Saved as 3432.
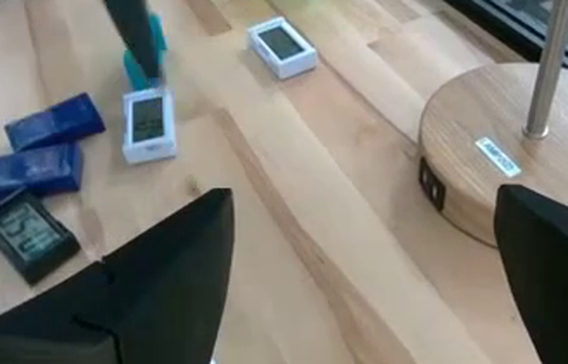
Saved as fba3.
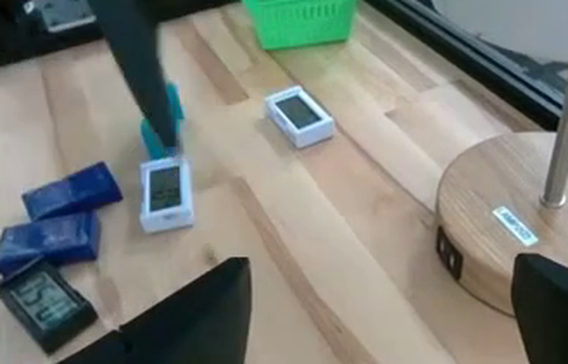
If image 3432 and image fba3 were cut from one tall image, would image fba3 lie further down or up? up
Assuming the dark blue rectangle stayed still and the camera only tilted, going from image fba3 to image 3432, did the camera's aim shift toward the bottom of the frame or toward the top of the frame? toward the bottom of the frame
